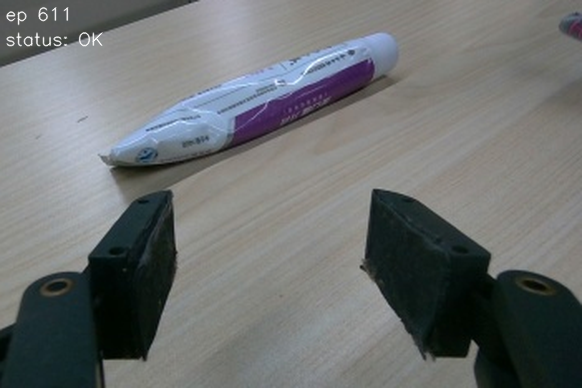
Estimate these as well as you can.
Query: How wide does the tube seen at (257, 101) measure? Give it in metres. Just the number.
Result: 0.035
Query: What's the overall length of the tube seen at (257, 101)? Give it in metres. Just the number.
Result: 0.191
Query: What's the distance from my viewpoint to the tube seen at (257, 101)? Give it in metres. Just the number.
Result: 0.206
